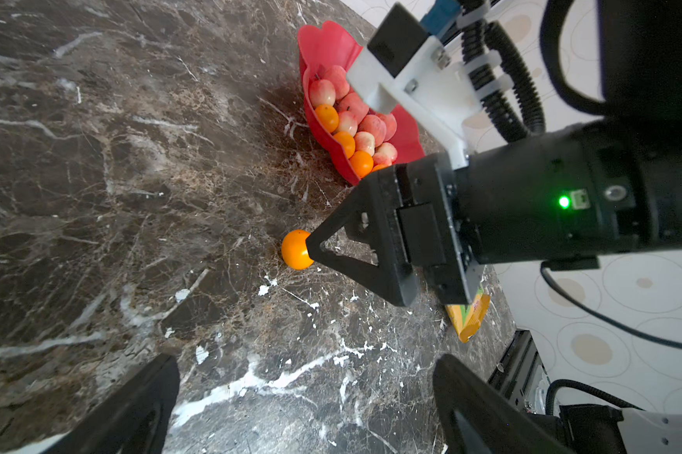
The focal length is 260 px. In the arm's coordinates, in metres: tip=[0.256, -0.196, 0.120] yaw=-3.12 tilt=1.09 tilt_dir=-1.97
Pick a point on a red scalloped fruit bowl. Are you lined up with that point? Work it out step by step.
Red scalloped fruit bowl: pixel (323, 39)
Where the gripper would land if it went straight down: (201, 367)
Offset right in the image: about 0.075 m
Offset up in the image: about 0.349 m
Image right, in the arm's axes = (cos(yaw), sin(yaw)) = (cos(-3.12), sin(-3.12)) = (-1.000, -0.022)
Image up, in the arm's axes = (-sin(yaw), cos(yaw)) = (0.022, -1.000)
Move = offset right * image right + offset up * image up = 0.075 * (-1.000, -0.022) + 0.349 * (0.022, -1.000) = (-0.067, -0.351) m
Target = tip + move = (0.256, -0.196) + (-0.067, -0.351) = (0.189, -0.547) m
Length of the move = sqrt((-0.067)^2 + (-0.351)^2) = 0.357 m
Lined up (within 0.02 m)? 0.357 >= 0.02, so no
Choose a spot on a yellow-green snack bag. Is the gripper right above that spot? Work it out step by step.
Yellow-green snack bag: pixel (468, 318)
Where the gripper would land if it went straight down: (201, 367)
Offset right in the image: about 0.391 m
Offset up in the image: about 0.059 m
Image right, in the arm's axes = (cos(yaw), sin(yaw)) = (cos(-3.12), sin(-3.12)) = (-1.000, -0.022)
Image up, in the arm's axes = (-sin(yaw), cos(yaw)) = (0.022, -1.000)
Move = offset right * image right + offset up * image up = 0.391 * (-1.000, -0.022) + 0.059 * (0.022, -1.000) = (-0.390, -0.068) m
Target = tip + move = (0.256, -0.196) + (-0.390, -0.068) = (-0.134, -0.264) m
Length of the move = sqrt((-0.390)^2 + (-0.068)^2) = 0.396 m
Lined up (within 0.02 m)? 0.396 >= 0.02, so no
